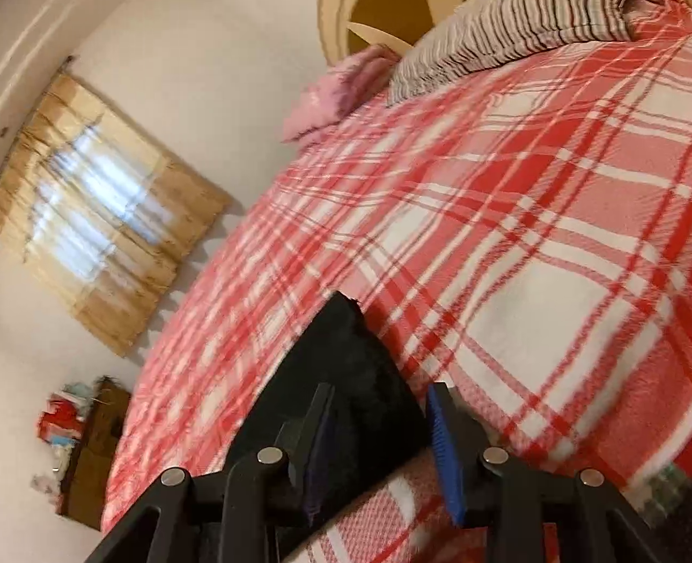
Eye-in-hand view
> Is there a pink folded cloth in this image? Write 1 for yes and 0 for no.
1
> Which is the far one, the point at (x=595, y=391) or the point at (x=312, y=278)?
The point at (x=312, y=278)
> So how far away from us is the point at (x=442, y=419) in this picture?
89 millimetres
